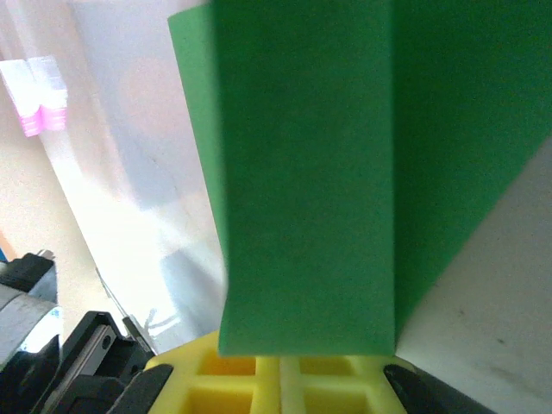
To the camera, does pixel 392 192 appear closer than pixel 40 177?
Yes

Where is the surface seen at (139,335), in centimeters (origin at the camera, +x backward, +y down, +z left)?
(-50.6, 19.3, 20.3)

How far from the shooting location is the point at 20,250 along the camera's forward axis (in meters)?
0.611

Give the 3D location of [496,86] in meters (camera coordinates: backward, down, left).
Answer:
(-0.036, -0.013, -0.024)

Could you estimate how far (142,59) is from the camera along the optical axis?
0.107m

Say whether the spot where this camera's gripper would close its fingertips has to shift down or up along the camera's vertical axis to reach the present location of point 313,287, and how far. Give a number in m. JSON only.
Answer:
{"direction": "up", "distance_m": 0.020}

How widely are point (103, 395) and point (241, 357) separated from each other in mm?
86

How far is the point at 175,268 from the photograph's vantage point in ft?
0.575

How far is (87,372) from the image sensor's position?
0.144 metres

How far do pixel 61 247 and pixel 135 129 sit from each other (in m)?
0.632

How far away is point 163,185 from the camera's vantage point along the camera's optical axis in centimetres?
13.9

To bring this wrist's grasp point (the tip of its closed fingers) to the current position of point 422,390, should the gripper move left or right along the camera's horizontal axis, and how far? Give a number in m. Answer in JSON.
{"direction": "right", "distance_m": 0.023}

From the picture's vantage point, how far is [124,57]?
11.9 cm

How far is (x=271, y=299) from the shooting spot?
0.061 metres

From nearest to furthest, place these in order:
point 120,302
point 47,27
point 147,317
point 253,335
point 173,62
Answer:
point 253,335 < point 173,62 < point 47,27 < point 147,317 < point 120,302

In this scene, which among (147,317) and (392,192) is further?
(147,317)

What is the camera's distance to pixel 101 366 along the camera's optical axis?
0.522 feet

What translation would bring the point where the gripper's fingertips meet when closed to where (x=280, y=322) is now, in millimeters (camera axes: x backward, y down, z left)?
(32, -12, 0)

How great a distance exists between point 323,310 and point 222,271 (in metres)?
0.068

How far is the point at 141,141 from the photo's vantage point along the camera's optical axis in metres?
0.141

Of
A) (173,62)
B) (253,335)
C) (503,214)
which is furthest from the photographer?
(173,62)

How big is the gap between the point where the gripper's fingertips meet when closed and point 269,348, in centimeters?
2.7

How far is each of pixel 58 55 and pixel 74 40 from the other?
5.8 centimetres

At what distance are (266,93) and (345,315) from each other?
0.040 metres

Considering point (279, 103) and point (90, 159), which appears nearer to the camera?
point (279, 103)

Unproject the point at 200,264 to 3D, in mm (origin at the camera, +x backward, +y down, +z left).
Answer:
(-140, 24, 30)

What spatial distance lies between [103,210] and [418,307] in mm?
304
